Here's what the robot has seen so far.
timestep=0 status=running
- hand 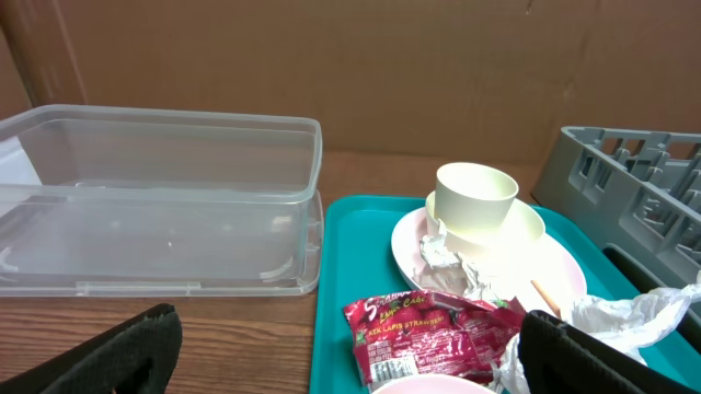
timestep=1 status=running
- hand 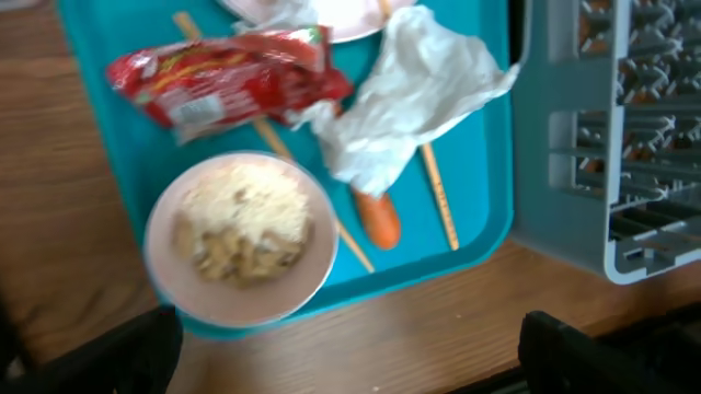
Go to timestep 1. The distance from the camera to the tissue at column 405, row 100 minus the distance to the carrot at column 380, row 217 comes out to -0.060 metres.
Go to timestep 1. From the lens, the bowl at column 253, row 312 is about 0.248 metres away.
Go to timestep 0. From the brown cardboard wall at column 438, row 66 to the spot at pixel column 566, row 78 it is 0.200 metres.
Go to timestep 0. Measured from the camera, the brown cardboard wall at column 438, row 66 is 0.539 metres away.
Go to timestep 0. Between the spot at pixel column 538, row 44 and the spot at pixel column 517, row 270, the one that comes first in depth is the spot at pixel column 517, row 270.
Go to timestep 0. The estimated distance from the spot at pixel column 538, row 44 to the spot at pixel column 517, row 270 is 0.379 metres.
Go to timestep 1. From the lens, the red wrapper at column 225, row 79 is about 0.229 metres away.
